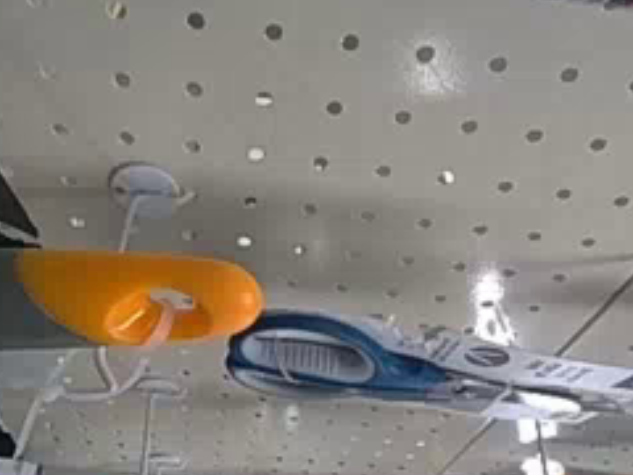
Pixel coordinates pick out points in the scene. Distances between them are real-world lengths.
<question>Distance, pixel (201, 6) to pixel (222, 117)?</question>
<answer>A string stretched from pixel (201, 6) to pixel (222, 117) would measure 4.8 centimeters.</answer>
<question>Is pixel (613, 93) less than 11 centimeters out from the lens? (Y/N)</question>
<answer>N</answer>
<question>What's the front-to-back distance from pixel (201, 6) to pixel (212, 193), relative to the camera?</question>
<answer>With pixel (201, 6) set to zero depth, pixel (212, 193) sits at 6.6 centimeters.</answer>
